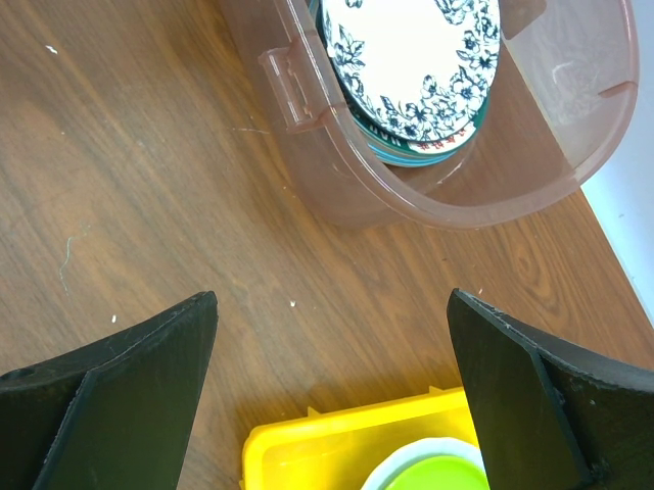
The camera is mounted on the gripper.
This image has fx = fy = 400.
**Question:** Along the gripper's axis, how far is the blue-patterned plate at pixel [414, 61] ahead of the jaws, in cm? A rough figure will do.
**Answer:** 31

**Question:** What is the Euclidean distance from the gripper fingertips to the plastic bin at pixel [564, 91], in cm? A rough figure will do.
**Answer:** 37

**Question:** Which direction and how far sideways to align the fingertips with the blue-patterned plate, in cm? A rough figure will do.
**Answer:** 8 right

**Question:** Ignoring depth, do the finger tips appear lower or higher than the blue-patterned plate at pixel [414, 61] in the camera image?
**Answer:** lower

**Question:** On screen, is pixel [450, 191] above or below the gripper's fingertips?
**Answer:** above

